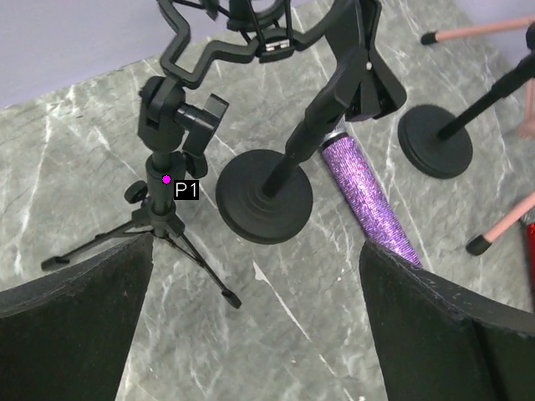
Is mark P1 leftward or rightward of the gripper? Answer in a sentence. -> I'd say left.
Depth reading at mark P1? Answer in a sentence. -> I'd estimate 0.216 m.
